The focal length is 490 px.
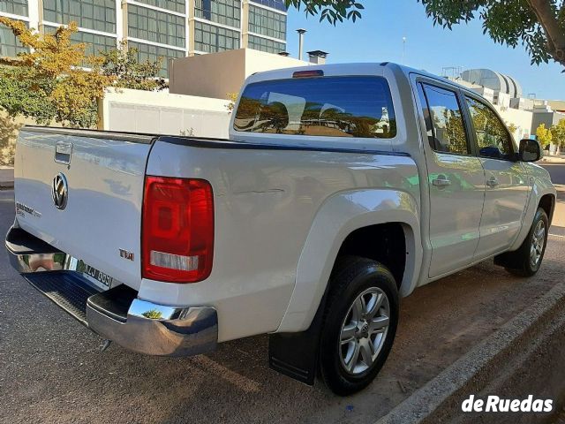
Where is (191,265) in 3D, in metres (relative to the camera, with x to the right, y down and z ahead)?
(-0.38, 0.22, 2.04)

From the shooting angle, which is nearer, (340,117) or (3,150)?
(340,117)

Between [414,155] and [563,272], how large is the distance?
354cm

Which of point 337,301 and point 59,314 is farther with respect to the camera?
point 59,314

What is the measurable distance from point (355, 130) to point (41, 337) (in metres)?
2.66

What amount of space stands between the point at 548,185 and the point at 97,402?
16.2 feet

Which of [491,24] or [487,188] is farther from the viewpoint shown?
[491,24]

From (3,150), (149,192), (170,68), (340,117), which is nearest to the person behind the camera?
(149,192)

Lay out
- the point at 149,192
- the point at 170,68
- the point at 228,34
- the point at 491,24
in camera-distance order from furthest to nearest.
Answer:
the point at 228,34
the point at 170,68
the point at 491,24
the point at 149,192

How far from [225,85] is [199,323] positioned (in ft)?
105

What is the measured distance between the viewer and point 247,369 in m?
3.10

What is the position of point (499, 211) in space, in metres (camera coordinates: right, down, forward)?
(1.90, 0.00, 4.27)

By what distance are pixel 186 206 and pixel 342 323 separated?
1.15 metres

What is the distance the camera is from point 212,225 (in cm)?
203

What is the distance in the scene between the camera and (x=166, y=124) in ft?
81.8

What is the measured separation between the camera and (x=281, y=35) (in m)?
66.8

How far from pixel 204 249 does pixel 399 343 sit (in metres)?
2.08

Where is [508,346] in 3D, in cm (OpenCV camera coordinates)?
(156, 93, 336)

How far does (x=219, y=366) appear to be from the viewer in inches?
123

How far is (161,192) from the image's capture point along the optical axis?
2.03 m

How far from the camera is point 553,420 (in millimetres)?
3094

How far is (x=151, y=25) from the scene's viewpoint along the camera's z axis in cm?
5275

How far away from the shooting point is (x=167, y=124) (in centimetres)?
2498
